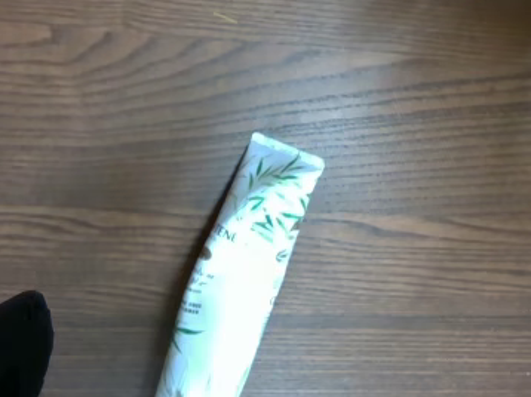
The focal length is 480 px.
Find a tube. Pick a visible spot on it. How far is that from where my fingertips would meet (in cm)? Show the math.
Where the fingertips would meet: pixel (294, 320), depth ≈ 9.5 cm
Tube: pixel (239, 273), depth ≈ 29.3 cm
Ahead = object depth − fingertip depth = 29.3 − 9.5 = 19.8 cm
Right of the fingertips ≈ -3.6 cm
Down from the fingertips ≈ 4.1 cm
Total distance = √(ahead² + right² + down²) = √(19.8² + (-3.6)² + 4.1²) = 20.5 cm
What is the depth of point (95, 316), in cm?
31.8
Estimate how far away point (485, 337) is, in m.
0.361
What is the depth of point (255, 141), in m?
0.340
